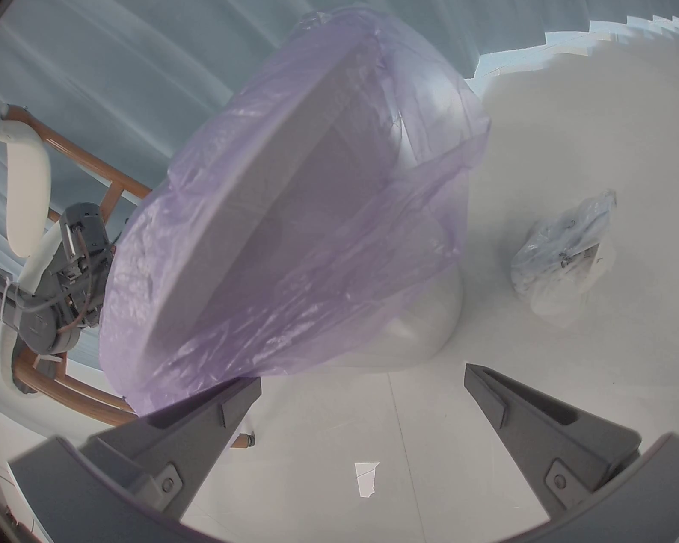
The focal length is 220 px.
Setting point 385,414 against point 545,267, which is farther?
point 385,414

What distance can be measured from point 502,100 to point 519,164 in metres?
0.177

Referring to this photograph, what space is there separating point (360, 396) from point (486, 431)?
0.148 metres

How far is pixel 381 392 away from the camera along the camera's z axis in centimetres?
23.8

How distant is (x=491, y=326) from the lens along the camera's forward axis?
18.9cm

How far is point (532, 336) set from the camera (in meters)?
0.158

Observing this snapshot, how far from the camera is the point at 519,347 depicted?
16.3cm

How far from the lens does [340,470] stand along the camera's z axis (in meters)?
0.219

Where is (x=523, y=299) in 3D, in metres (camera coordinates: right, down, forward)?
(0.175, 0.028, 0.168)

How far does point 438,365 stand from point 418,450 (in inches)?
3.74

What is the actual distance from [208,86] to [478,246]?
1.772 feet

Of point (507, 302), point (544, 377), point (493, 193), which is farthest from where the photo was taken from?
point (493, 193)

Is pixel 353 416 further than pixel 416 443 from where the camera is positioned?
Yes

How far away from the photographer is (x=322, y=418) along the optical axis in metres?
0.268

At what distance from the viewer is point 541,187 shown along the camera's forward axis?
0.190m

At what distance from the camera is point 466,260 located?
0.239 metres

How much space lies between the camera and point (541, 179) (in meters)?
0.192

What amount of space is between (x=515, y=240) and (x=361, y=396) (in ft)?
0.846

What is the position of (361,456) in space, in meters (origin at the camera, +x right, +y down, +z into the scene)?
(0.021, 0.217, 0.214)

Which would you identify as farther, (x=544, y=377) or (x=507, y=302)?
(x=507, y=302)

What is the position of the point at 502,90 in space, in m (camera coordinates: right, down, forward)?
(0.301, -0.349, 0.274)

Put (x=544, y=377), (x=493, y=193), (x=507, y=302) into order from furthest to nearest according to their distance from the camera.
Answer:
(x=493, y=193) > (x=507, y=302) > (x=544, y=377)

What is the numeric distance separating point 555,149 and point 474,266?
204mm
